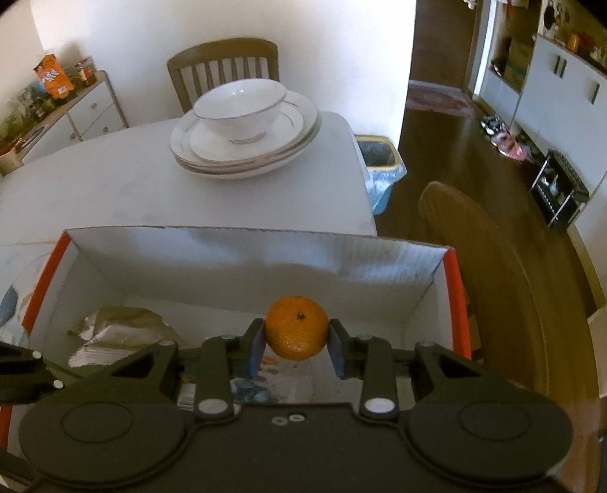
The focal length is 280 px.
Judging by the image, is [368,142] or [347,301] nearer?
[347,301]

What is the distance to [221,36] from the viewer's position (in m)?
0.783

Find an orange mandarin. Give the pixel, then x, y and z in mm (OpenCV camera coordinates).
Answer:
(297, 328), at (0, 33, 135)

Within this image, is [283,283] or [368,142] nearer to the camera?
[283,283]

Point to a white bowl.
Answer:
(239,110)

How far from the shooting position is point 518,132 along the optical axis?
1.563 meters

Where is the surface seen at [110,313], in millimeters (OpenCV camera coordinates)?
(-142, 41, 179)

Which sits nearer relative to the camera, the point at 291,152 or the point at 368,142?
the point at 291,152

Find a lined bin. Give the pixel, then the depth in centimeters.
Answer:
(379, 163), 108.9 centimeters

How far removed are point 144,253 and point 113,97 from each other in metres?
1.294

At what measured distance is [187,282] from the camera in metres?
0.214

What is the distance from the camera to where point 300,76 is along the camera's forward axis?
0.934 metres

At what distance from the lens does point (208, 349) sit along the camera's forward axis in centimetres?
9.1

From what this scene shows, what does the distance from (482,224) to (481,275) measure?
5.2cm

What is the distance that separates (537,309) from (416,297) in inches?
5.28

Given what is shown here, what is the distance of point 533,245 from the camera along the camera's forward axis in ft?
3.714

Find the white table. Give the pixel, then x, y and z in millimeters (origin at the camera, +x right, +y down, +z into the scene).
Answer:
(95, 197), at (-323, -100, 362)

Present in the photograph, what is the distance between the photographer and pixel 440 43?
173.6 centimetres

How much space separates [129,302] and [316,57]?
103.4 centimetres

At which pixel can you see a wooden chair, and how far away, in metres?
[224, 68], 0.880 metres

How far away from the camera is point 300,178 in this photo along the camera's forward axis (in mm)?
336

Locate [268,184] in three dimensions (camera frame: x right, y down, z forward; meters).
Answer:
(-0.035, -0.092, 0.334)
